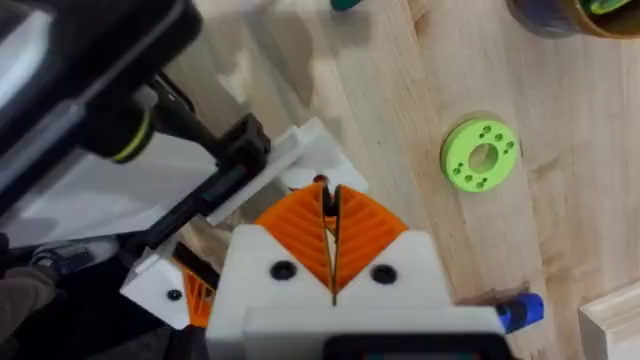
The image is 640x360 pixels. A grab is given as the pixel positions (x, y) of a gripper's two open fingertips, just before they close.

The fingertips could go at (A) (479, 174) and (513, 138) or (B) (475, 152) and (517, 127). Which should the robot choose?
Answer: B

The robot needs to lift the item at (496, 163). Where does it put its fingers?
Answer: [[477, 150], [501, 114]]

